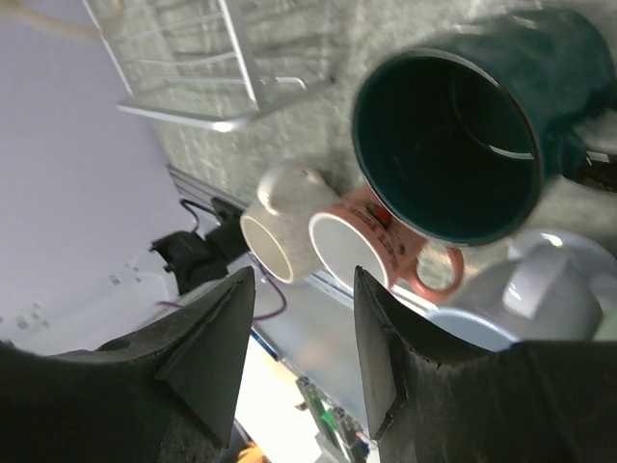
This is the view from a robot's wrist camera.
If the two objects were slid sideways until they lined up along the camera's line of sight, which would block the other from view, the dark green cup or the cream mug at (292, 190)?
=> the dark green cup
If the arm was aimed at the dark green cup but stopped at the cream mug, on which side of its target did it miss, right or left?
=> left
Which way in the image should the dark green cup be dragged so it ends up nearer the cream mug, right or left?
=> left
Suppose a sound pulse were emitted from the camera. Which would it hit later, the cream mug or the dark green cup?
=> the cream mug
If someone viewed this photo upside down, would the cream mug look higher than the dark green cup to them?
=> yes
